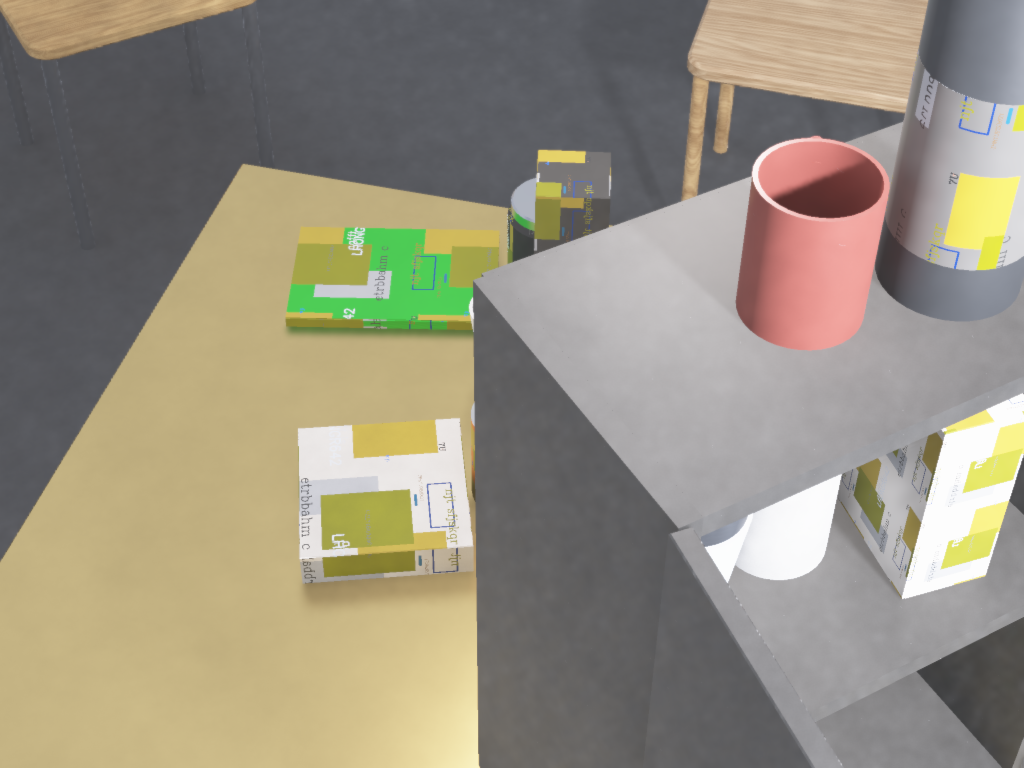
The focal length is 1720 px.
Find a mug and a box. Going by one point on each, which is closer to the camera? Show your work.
Mug: at (807, 256), depth ≈ 95.2 cm
Box: at (383, 501), depth ≈ 156.8 cm
Depths: 95.2 < 156.8
Answer: mug
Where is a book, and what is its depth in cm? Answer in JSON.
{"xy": [388, 277], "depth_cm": 182.7}
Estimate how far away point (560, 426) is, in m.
0.998
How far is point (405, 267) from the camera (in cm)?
183.9
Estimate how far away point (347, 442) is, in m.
1.620
